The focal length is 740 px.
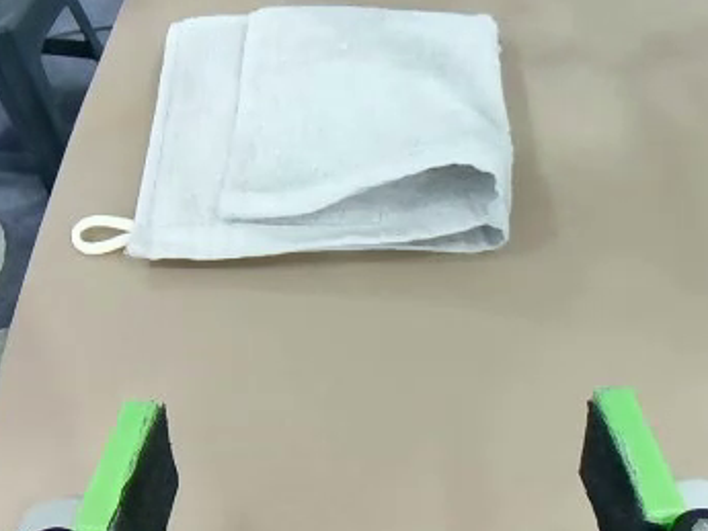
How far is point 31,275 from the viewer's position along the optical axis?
1.231 ft

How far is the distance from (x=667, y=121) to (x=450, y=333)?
20.5 cm

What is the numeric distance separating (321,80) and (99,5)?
1.571 metres

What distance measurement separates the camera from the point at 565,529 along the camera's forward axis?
0.313 m

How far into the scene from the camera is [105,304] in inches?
14.43

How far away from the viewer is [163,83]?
43.9 centimetres

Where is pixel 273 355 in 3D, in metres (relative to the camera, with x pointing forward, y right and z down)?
(0.355, -0.038, 0.043)

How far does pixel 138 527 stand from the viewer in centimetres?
11.3

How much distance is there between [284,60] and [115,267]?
170 millimetres

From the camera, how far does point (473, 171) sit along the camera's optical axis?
40.7 centimetres

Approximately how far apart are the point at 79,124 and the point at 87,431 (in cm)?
19.5

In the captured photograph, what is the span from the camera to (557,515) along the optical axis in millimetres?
316

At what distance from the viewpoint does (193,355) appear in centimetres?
35.4

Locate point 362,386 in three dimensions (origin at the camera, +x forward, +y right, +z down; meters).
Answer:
(0.347, 0.004, 0.057)

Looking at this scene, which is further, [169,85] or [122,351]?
[169,85]

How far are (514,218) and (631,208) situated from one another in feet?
0.229

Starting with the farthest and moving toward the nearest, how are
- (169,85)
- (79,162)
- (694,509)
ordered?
(169,85) → (79,162) → (694,509)

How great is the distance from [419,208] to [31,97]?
108.4 centimetres

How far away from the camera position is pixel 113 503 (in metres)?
0.106

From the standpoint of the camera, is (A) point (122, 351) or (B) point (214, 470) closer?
(B) point (214, 470)

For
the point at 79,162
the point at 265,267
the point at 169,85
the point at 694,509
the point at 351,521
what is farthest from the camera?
the point at 169,85

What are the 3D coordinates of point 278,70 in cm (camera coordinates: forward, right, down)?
(44.6, -4.7, -11.9)
